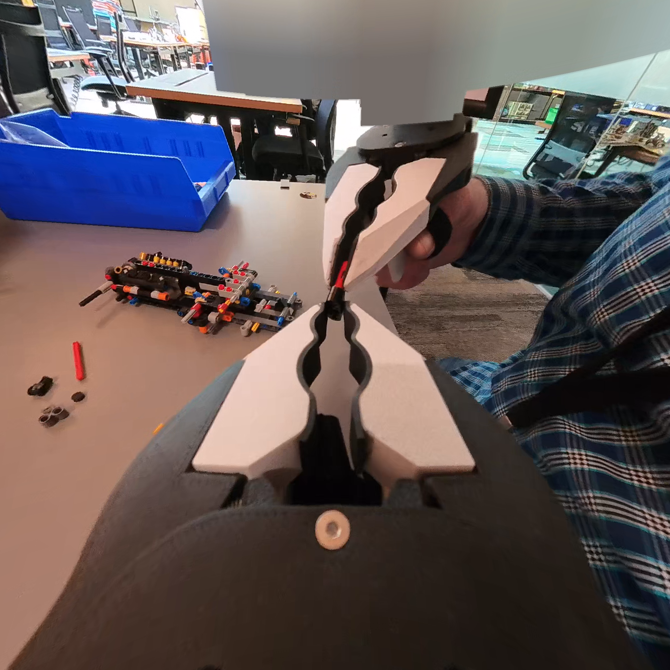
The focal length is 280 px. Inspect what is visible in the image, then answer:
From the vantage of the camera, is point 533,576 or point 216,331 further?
point 216,331

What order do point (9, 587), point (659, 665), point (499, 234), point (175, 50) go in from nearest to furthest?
point (659, 665)
point (9, 587)
point (499, 234)
point (175, 50)

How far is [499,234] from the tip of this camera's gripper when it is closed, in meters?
0.186

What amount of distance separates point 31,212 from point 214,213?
240mm

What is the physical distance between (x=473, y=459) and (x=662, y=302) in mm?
117

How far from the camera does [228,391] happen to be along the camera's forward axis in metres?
0.082

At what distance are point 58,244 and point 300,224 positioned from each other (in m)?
0.334

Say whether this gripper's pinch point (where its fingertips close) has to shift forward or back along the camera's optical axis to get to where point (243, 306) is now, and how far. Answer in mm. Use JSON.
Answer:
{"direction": "forward", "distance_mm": 149}

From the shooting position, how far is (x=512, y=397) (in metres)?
0.184

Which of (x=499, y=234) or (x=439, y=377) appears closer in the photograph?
(x=439, y=377)

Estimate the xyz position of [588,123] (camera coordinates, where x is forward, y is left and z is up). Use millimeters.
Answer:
(2164, -1955, 1630)

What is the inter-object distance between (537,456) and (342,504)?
0.124m

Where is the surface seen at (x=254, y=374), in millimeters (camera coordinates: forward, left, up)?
(89, 25, -13)

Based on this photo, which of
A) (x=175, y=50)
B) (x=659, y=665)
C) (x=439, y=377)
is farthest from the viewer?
(x=175, y=50)

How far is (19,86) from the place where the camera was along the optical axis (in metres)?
1.536

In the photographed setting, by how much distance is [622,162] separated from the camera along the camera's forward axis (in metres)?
2.379

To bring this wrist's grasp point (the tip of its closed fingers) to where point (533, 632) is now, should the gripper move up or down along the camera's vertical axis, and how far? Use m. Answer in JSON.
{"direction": "down", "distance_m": 0.057}

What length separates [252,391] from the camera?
82 millimetres

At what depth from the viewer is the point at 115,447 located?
0.661ft

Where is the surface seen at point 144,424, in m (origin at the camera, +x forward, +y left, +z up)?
(0.216, 0.146, -0.069)

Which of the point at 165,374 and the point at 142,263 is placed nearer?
the point at 165,374

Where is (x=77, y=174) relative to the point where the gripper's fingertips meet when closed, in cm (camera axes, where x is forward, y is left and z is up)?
(20.8, 33.0, 19.0)

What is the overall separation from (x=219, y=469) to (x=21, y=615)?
0.189 meters

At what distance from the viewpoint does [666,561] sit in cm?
11.3

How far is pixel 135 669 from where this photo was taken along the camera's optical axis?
3.6 centimetres

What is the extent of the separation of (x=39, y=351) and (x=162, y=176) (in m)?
0.251

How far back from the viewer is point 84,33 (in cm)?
412.3
